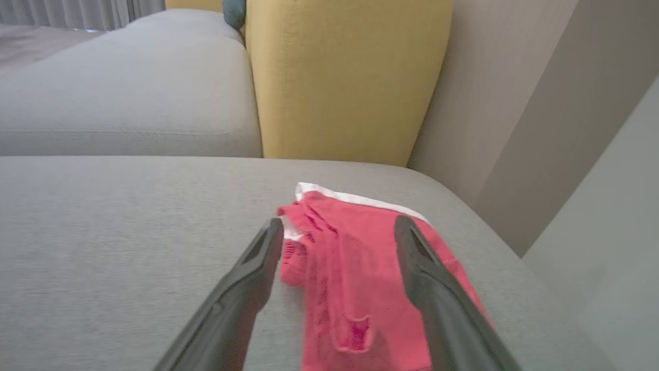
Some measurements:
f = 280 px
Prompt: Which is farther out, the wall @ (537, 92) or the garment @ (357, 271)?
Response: The more distant is the wall.

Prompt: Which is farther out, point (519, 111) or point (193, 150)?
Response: The more distant is point (193, 150).

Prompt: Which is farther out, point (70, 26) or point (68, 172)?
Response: The more distant is point (70, 26).

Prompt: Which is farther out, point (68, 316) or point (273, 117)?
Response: The more distant is point (273, 117).

